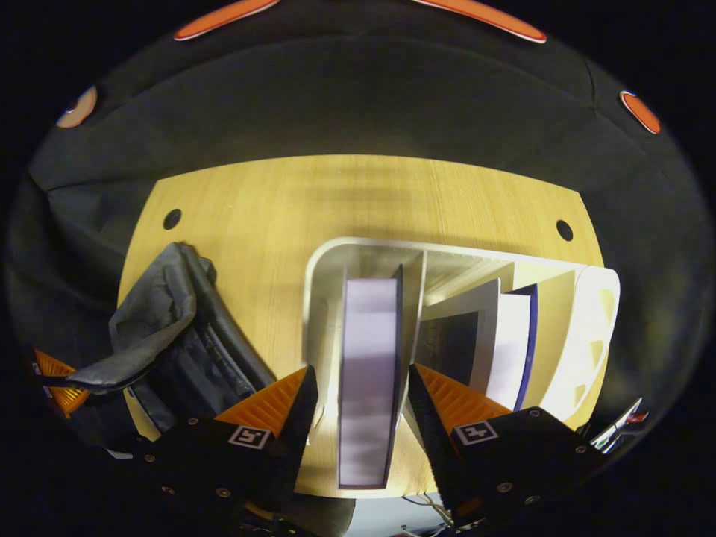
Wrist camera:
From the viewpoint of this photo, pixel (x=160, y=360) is 26.5 centimeters away.
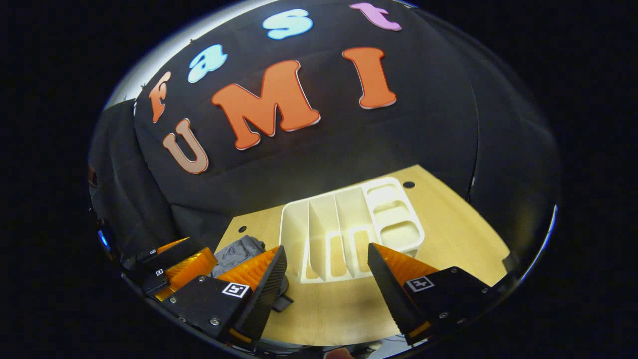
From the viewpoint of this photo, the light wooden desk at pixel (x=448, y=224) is 34.5 centimeters away.
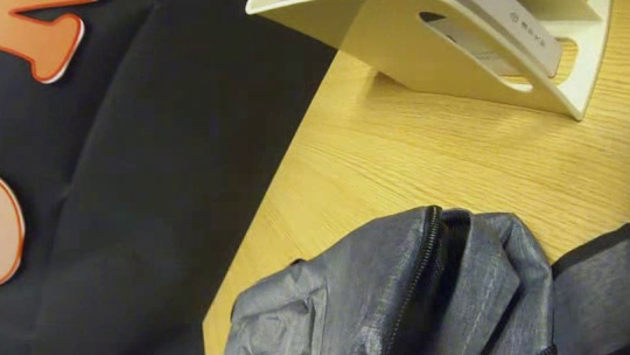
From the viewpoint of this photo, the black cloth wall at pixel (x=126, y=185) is 54.9 centimeters away.
